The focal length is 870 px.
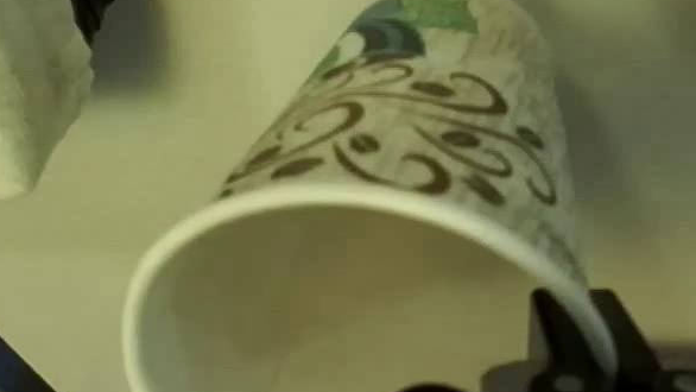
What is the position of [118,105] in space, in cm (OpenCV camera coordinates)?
(-8.6, -3.4, 33.5)

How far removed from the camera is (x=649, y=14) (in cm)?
26.3

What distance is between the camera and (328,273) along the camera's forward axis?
0.713 feet

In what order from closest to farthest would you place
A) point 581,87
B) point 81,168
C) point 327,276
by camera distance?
point 327,276
point 581,87
point 81,168

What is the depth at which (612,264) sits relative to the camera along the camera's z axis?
1.111 feet

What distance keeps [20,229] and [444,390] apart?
0.324 m

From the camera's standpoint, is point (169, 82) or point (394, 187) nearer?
point (394, 187)

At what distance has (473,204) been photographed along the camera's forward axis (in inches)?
5.49

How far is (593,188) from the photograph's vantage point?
0.315m

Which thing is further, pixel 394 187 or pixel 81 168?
pixel 81 168

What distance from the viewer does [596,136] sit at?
299 mm

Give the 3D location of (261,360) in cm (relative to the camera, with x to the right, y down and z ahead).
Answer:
(-1.9, 3.7, 19.9)

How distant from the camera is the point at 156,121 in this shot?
337 millimetres

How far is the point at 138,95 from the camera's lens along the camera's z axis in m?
0.329

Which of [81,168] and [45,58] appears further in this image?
[81,168]

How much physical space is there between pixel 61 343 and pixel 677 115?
1.074ft

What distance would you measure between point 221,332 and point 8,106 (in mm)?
91

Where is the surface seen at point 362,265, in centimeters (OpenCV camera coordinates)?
(0.4, 1.8, 22.1)

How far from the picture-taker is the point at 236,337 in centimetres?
19.3

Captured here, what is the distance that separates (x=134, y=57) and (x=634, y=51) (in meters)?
0.172

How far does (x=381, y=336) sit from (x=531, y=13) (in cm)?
12.0

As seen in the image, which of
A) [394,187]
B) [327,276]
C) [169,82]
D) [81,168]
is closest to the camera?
[394,187]

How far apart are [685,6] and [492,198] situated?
5.94 inches
